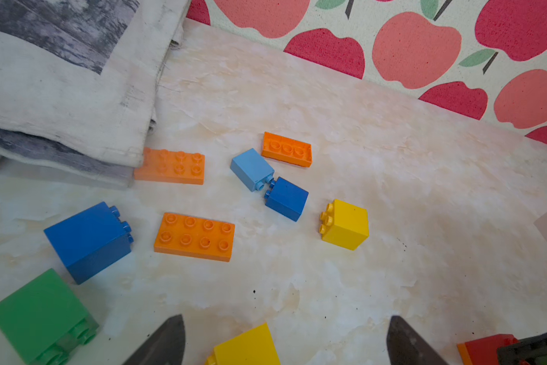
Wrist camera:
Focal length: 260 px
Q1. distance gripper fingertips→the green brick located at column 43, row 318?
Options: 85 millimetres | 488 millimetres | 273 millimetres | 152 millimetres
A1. 152 millimetres

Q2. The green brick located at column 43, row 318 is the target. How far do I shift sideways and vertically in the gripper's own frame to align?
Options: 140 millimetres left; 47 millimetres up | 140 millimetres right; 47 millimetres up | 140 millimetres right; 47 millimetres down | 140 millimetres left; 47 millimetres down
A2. 140 millimetres left; 47 millimetres down

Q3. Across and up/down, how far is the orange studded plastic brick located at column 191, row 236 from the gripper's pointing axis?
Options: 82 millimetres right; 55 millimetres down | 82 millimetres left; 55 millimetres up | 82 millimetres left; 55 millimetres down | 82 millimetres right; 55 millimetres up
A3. 82 millimetres left; 55 millimetres down

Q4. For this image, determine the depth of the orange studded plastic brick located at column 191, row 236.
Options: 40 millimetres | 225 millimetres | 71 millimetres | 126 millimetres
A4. 225 millimetres

